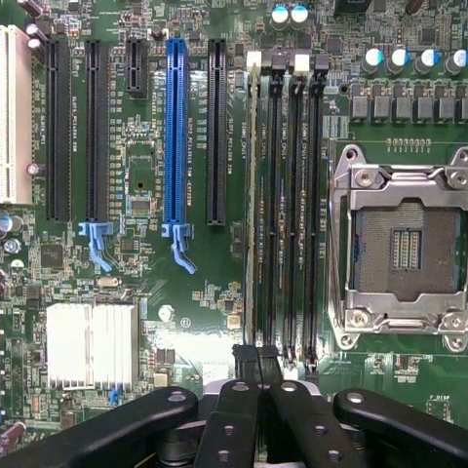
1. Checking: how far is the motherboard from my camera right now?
~19.4 centimeters
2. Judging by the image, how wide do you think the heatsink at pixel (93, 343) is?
~4.5 centimeters
